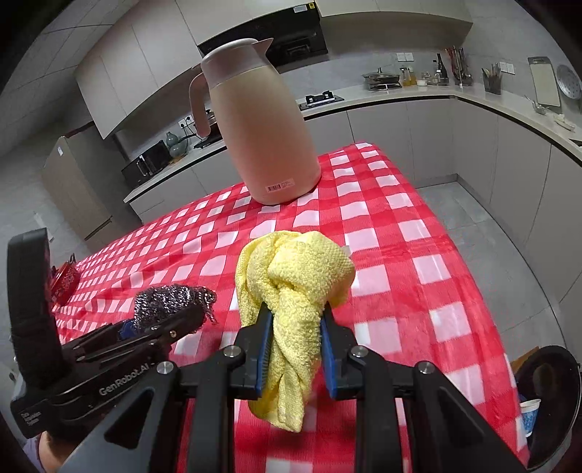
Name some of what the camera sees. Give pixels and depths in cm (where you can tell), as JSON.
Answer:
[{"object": "small red box", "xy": [66, 280]}, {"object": "paper cup", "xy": [529, 415]}, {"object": "knotted yellow cloth", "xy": [291, 277], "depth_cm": 10.1}, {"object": "black bin", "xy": [553, 393]}]

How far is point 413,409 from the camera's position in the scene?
54 millimetres

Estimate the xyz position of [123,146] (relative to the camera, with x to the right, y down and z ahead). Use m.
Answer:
(-1.937, -1.203, 1.802)

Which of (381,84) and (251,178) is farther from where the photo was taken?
(381,84)

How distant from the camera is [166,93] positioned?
147.6cm

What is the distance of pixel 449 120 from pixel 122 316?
6.635ft

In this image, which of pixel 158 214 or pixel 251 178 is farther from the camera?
pixel 158 214

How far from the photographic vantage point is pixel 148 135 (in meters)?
1.777

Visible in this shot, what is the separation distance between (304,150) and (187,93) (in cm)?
205.5

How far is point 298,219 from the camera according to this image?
299mm

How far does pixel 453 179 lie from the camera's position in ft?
4.917

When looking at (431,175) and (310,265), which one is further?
(431,175)

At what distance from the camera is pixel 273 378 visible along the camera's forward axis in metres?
0.088

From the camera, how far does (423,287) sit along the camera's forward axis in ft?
0.553

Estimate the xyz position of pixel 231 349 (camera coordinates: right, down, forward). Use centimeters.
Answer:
(-2.3, 3.7, 7.7)

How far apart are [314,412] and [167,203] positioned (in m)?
2.088

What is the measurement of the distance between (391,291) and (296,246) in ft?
0.381

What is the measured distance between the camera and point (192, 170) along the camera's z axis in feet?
5.107
